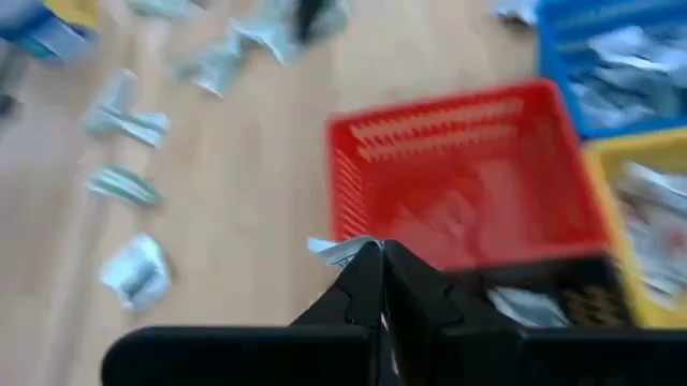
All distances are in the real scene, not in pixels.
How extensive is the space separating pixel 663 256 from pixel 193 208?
0.346 metres

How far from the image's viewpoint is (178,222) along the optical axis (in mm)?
311

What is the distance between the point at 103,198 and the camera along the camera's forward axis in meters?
0.338

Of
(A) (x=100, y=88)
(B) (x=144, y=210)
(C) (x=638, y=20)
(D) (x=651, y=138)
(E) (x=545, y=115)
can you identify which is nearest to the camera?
(D) (x=651, y=138)

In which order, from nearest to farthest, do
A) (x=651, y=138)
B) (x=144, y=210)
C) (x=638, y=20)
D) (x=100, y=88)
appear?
(x=651, y=138), (x=638, y=20), (x=144, y=210), (x=100, y=88)

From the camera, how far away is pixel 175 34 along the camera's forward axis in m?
0.404

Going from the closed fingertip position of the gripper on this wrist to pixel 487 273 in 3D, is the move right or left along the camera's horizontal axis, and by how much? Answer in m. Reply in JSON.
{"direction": "right", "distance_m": 0.072}

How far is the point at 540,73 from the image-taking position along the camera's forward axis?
26.1 centimetres

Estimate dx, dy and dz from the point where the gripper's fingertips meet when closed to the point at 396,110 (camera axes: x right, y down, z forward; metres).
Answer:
(0.025, -0.077, 0.129)

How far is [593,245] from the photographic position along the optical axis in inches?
7.20

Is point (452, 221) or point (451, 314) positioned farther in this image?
point (452, 221)

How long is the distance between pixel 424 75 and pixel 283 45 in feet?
0.486

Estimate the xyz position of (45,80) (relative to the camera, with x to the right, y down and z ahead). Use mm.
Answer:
(-368, -141, 423)

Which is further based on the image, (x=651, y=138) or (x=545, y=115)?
(x=545, y=115)

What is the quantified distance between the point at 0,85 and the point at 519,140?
0.602 metres

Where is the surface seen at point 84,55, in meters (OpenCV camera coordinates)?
(-0.317, -0.171, 0.418)

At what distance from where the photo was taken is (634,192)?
0.724ft

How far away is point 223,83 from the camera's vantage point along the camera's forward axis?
1.169 feet

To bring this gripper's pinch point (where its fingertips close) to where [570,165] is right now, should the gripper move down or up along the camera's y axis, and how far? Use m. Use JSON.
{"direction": "up", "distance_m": 0.036}

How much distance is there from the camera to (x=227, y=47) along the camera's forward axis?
36.1cm

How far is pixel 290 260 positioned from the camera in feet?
0.907

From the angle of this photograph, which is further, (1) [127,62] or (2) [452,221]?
(1) [127,62]

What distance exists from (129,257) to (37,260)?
108 millimetres

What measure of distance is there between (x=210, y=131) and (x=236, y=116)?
29 millimetres

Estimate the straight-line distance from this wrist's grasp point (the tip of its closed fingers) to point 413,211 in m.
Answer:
0.164

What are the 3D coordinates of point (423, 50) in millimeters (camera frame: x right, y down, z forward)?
(73, -134, 321)

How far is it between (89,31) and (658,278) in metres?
0.591
